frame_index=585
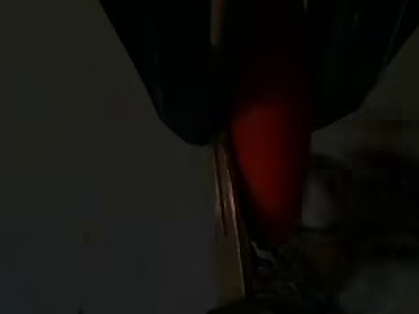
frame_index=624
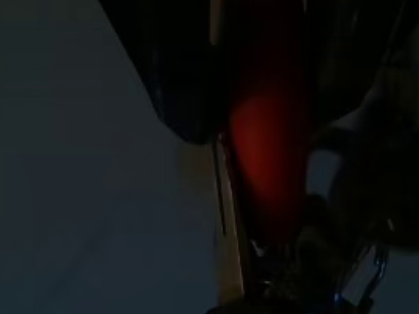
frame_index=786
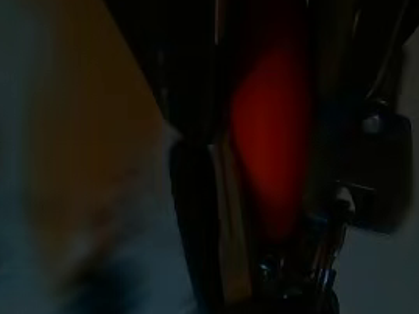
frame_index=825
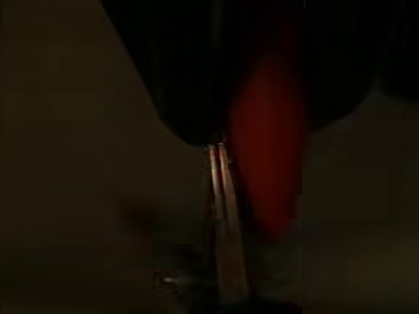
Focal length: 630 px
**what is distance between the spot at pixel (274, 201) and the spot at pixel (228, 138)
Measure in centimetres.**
1 cm.

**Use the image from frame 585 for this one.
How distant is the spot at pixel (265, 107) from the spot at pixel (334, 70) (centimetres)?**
1 cm.

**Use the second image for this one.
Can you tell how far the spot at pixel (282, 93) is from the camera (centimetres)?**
9 cm.

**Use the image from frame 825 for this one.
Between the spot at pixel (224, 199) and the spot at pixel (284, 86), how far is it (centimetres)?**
2 cm.

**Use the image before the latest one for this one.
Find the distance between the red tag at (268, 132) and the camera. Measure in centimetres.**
8 cm.

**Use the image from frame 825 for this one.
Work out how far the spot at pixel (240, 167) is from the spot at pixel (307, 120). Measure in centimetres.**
1 cm.

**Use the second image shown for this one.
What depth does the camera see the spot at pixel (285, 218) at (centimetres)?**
9 cm.

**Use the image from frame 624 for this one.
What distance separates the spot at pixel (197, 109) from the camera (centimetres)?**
9 cm.

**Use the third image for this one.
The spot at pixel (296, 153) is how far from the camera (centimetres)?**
8 cm.

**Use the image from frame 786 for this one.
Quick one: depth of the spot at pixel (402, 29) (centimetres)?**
8 cm.

